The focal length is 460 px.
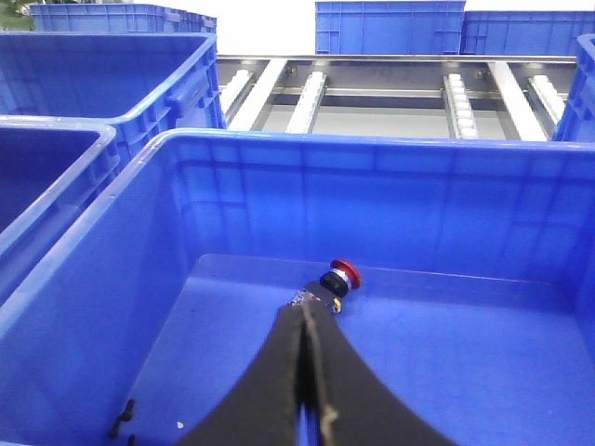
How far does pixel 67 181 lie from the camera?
391mm

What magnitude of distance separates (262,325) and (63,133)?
0.286 meters

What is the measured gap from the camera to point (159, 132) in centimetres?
55.4

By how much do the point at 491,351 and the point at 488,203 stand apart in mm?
137

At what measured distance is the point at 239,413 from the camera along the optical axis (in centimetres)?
7.0

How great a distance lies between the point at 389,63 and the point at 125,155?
750mm

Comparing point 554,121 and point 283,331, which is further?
point 554,121

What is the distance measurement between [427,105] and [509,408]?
806 mm

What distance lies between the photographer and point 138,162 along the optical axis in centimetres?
41.3

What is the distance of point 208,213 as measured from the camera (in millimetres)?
505

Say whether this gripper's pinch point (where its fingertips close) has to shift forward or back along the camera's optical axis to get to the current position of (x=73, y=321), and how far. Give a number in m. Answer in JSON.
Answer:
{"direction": "forward", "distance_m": 0.205}

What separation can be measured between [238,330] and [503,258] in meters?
0.280

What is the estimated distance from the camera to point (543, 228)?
444mm

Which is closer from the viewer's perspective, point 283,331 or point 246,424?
point 246,424

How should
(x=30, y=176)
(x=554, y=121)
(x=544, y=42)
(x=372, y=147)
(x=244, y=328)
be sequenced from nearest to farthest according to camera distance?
(x=372, y=147)
(x=244, y=328)
(x=30, y=176)
(x=554, y=121)
(x=544, y=42)

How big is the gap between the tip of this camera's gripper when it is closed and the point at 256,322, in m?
0.356

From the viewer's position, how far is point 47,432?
0.301 meters

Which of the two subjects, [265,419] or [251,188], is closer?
[265,419]

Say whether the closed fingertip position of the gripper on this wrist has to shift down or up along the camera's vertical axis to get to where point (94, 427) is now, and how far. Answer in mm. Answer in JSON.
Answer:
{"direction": "down", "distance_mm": 133}

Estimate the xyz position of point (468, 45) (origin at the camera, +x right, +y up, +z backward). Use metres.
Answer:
(0.616, 0.594, -1.640)

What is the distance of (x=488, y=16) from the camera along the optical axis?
1591 mm

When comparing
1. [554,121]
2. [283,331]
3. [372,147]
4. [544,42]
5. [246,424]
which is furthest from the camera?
[544,42]

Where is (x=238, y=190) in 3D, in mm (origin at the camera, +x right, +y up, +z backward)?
(-59, 23, -481)

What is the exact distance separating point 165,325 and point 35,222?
166 mm

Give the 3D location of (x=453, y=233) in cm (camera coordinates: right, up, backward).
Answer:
(16.1, -2.2, -46.6)

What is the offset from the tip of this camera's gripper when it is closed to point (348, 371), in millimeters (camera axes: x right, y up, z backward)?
(6, 4, 35)

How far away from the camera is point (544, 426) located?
364mm
